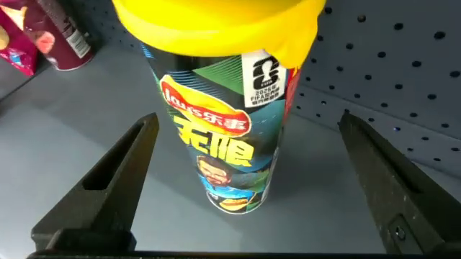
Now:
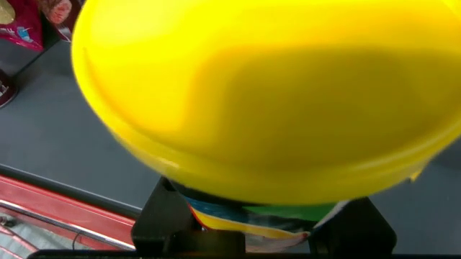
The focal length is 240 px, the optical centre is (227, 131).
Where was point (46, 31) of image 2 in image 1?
[40, 56]
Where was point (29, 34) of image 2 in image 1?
[20, 59]
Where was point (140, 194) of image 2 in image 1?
out of view
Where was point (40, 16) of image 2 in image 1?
[34, 43]
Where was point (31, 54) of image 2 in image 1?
[22, 78]
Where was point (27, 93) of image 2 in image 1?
[0, 123]
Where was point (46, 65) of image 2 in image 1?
[29, 93]
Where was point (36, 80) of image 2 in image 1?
[14, 109]
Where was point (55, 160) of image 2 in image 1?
out of view
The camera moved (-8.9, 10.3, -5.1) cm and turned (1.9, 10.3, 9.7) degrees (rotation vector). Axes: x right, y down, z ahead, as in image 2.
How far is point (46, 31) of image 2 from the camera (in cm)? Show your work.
Same point in image 1: (40, 56)
Lens distortion: small
Without the rotation = (40, 56) rotated by (-1.9, -10.3, -9.7) degrees = (-51, 94)
Shift in x = -51 − 46 = -97 px
Pixels from centre = -51 − 227 = -278 px
Depth = (focal length × move right − pixels from centre × move ahead) / shift = (240 × (-8.9) − (-278) × (-5.1)) / (-97) = (-2136 − 1417.8) / (-97) = -3553.8 / (-97) = 36.6 cm
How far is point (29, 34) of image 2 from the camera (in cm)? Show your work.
Same point in image 1: (20, 59)
Lens distortion: small
Without the rotation = (20, 59) rotated by (-1.9, -10.3, -9.7) degrees = (-79, 101)
Shift in x = -79 − 29 = -108 px
Pixels from centre = -79 − 227 = -306 px
Depth = (focal length × move right − pixels from centre × move ahead) / shift = (240 × (-8.9) − (-306) × (-5.1)) / (-108) = (-2136 − 1560.6) / (-108) = -3696.6 / (-108) = 34.2 cm
